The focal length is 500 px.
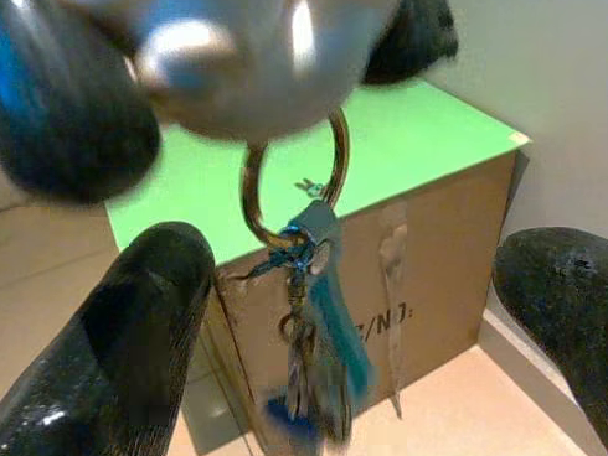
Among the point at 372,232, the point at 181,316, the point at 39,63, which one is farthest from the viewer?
the point at 372,232

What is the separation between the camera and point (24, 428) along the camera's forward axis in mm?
58

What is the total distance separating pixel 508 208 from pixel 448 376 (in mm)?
359

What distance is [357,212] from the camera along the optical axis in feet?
2.09

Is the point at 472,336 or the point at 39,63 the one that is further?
the point at 472,336

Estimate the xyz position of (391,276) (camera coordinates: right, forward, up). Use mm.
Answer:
(132, 743, -73)

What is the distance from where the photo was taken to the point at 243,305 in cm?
64.8

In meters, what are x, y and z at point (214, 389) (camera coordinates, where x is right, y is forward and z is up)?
(-0.182, 1.021, -0.328)

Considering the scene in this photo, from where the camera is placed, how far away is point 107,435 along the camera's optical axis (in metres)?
0.06

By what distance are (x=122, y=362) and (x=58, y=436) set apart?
11mm

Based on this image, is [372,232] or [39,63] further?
[372,232]

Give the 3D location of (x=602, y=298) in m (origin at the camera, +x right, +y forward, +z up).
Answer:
(0.044, 0.072, -0.010)

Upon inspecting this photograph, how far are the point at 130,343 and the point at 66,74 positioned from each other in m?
0.04

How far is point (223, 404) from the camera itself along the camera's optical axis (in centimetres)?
99.3

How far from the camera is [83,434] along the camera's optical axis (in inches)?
2.36

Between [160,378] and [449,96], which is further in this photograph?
[449,96]

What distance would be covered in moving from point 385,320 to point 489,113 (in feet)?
1.24

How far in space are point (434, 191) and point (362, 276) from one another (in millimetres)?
159

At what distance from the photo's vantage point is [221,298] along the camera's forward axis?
0.63m

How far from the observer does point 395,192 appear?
2.133ft

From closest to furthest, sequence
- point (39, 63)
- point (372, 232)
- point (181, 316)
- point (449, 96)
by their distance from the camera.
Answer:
point (39, 63), point (181, 316), point (372, 232), point (449, 96)

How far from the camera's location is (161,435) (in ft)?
0.25
